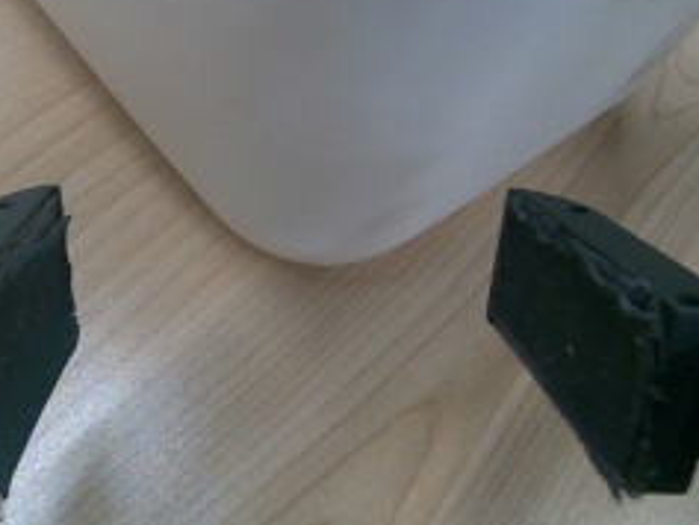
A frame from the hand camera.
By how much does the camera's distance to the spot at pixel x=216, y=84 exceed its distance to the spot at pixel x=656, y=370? 3.8 centimetres
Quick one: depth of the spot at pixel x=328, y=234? 14.3 centimetres
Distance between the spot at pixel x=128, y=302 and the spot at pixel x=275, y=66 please 7.2 centimetres
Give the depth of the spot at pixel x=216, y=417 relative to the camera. 13.9 centimetres
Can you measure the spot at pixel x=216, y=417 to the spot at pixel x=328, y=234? 4.7 centimetres
